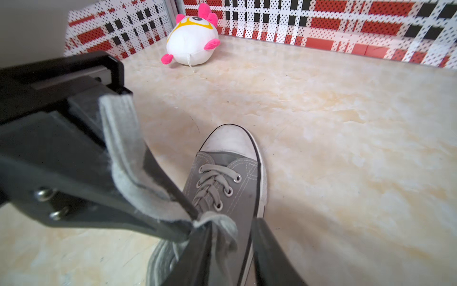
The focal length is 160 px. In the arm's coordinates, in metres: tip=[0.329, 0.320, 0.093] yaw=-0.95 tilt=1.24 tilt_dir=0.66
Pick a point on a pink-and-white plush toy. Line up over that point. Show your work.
Pink-and-white plush toy: at (191, 39)
Where the gripper would land: (239, 259)
Gap right in the picture ≈ -0.086 m
Gap up in the picture ≈ 0.359 m
Picture right, in the arm's axes = (cos(yaw), sin(yaw)) = (cos(-0.95), sin(-0.95)) = (0.582, -0.813)
Picture up, in the arm's axes = (-sin(yaw), cos(yaw)) = (0.813, 0.582)
Move = gap right × picture right + gap up × picture up = -0.086 × (0.582, -0.813) + 0.359 × (0.813, 0.582) = (0.242, 0.279) m
Goal = tip + move = (0.329, 0.320) + (0.242, 0.279) = (0.571, 0.599) m
Length of the move = √(0.242² + 0.279²) = 0.369 m
Already lined up (within 0.02 m)? 0.369 ≥ 0.02, so no
